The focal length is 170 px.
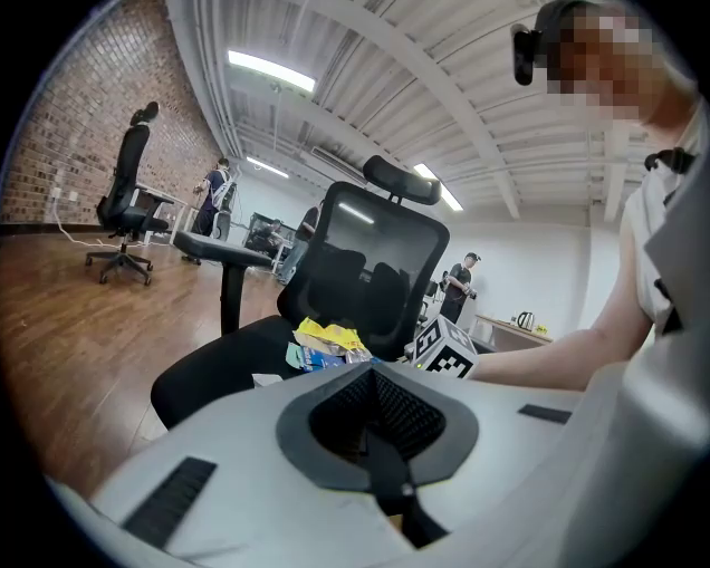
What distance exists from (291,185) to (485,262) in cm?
489.5

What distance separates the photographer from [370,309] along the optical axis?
0.563 metres

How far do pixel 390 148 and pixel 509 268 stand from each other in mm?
2966

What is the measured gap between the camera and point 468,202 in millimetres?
2919

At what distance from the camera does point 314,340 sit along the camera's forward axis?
42.1 cm

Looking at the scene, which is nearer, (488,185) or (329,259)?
(329,259)

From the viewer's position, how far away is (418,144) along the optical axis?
6.910ft

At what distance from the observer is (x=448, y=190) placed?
216.3 centimetres

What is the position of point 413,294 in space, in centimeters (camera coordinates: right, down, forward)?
(20.5, 3.6, 57.1)

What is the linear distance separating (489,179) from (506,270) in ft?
5.199

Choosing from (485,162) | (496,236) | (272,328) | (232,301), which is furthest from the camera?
(496,236)

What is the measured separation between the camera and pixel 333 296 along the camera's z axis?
0.551 metres

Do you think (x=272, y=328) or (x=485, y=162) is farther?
(x=485, y=162)

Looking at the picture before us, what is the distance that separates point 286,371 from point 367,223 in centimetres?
52.9

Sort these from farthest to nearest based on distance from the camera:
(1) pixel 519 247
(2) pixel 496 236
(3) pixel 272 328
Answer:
(2) pixel 496 236, (1) pixel 519 247, (3) pixel 272 328

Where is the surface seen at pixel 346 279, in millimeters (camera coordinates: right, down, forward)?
(-28, -15, 561)

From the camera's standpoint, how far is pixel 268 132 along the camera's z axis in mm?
2675

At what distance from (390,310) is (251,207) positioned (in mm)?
4717

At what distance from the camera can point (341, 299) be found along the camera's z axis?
0.554 m

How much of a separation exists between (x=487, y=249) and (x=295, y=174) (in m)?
4.907

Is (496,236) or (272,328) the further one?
(496,236)

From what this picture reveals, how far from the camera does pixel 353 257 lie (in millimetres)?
573

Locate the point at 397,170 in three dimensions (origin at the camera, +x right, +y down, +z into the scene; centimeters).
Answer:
(18.5, -50.8, 64.9)
